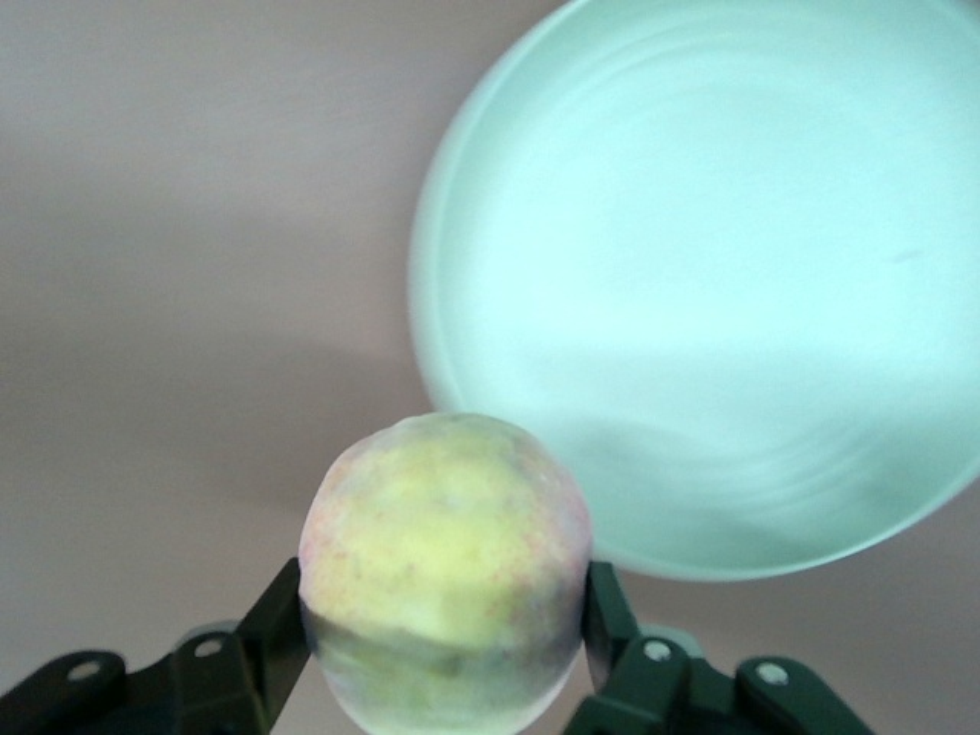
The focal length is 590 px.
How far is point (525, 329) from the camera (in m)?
0.245
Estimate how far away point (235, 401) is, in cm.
27.4
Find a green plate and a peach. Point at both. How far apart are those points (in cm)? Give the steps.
Green plate: at (720, 307), depth ≈ 23.7 cm
Peach: at (446, 568), depth ≈ 11.8 cm
Difference across the image ≈ 11.9 cm
Depth difference = 23.7 - 11.8 = 11.9 cm
Total distance = sqrt(difference across the image^2 + depth difference^2) = sqrt(11.9^2 + 11.9^2) = 16.8 cm
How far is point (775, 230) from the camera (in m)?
0.229
